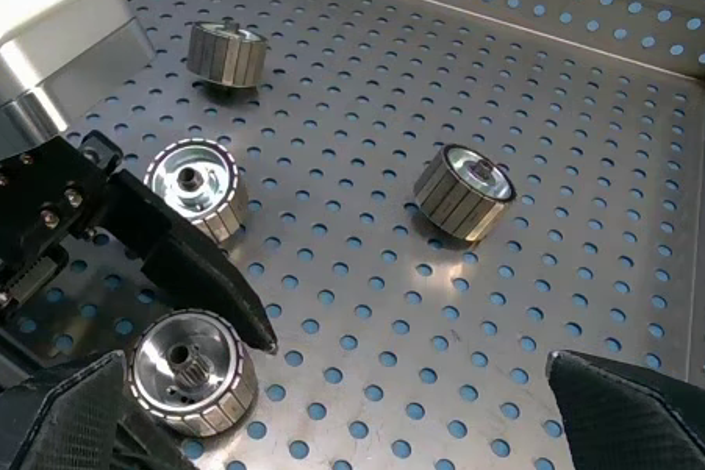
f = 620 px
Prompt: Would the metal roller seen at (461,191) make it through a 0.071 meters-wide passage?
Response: yep

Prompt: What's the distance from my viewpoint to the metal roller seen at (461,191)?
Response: about 237 millimeters

